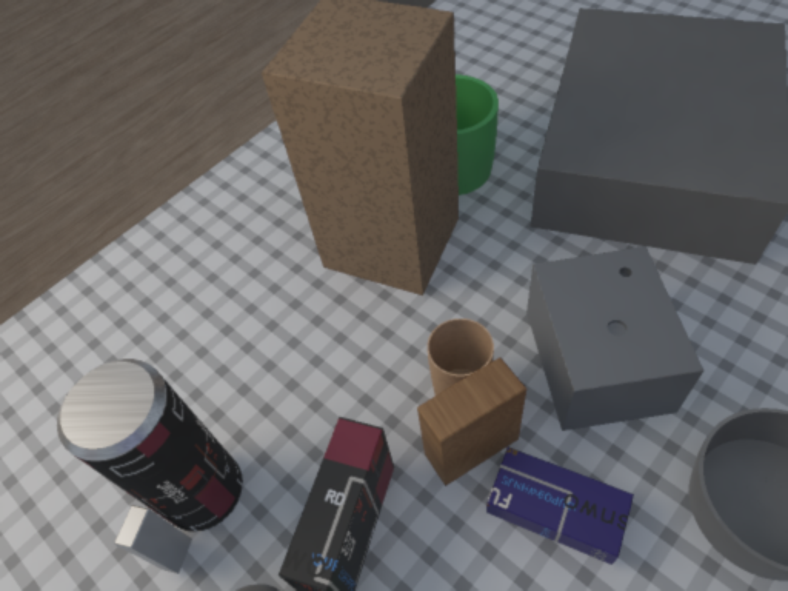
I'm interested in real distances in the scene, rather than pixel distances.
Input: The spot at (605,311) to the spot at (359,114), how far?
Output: 190 mm
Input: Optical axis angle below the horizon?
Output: 55 deg
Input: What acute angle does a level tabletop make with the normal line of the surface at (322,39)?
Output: 90 deg
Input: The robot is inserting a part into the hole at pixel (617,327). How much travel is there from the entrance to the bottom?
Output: 3 mm
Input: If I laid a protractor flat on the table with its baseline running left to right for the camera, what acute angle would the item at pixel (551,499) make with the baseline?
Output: 25 deg
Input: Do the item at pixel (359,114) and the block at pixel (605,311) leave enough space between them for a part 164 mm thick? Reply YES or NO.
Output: NO
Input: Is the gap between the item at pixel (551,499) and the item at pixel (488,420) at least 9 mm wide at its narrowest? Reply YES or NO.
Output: NO
